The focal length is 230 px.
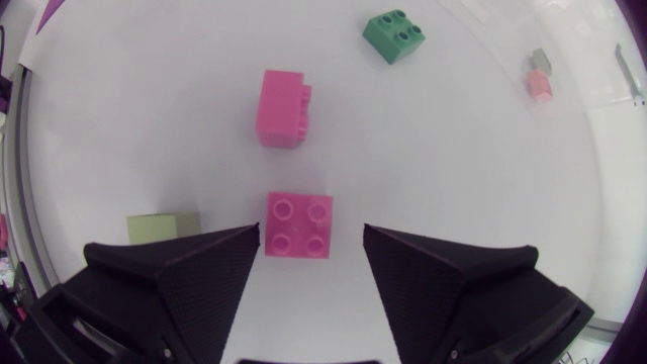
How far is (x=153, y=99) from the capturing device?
12.3cm

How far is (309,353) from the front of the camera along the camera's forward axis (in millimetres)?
116

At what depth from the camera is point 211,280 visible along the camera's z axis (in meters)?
0.064

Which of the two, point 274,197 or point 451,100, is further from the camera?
point 451,100

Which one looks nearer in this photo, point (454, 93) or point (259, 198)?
point (259, 198)

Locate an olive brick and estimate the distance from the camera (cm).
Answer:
(165, 226), 8.7 cm

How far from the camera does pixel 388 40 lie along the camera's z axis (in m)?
0.129

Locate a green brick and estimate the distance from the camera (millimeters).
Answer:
(395,33), 126 millimeters

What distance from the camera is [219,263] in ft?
0.229

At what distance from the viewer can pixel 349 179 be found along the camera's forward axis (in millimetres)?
132

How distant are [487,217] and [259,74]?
0.652ft

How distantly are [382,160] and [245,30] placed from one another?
0.423 feet

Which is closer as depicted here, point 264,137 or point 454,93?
point 264,137

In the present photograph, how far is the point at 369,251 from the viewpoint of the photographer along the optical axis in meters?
0.105

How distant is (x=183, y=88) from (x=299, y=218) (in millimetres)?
111

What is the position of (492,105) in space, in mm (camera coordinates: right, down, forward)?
(162, -59, 156)

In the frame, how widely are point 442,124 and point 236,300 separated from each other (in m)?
0.166

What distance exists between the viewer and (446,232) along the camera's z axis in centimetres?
13.6

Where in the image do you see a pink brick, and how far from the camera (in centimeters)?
(298, 224), 10.6 centimeters

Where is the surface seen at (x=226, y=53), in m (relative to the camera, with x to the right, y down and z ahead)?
(-0.059, -0.079, 0.132)
